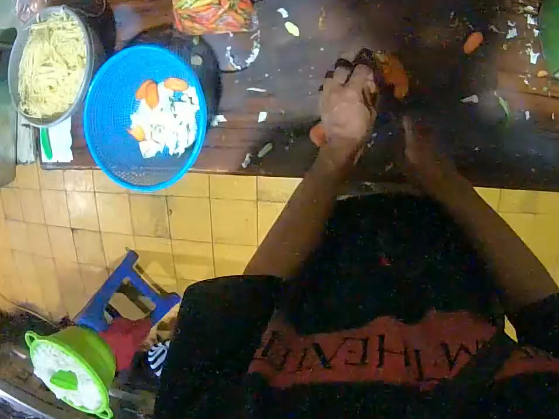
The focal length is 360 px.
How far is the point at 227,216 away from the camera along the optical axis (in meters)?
1.48

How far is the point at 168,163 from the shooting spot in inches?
24.85

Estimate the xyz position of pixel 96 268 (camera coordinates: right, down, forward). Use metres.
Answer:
(-0.920, 0.299, 1.632)

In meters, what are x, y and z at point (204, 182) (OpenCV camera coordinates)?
(-0.311, -0.113, 1.475)

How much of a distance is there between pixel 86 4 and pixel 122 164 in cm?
34.5

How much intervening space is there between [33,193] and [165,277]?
2.901 ft

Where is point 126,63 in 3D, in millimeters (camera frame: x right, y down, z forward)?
(-259, -243, 532)

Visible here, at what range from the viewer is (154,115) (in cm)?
61.2

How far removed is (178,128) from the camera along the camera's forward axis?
613mm

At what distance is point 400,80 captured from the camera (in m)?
0.54

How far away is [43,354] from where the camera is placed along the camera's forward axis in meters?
1.00

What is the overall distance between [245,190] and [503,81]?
107.4 centimetres

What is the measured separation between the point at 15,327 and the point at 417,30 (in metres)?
1.99

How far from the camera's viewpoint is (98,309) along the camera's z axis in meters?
1.31

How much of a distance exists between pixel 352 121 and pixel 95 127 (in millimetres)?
417

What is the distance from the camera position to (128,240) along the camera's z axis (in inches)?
61.80

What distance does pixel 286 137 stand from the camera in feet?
2.00

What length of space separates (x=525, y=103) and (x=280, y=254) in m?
0.52
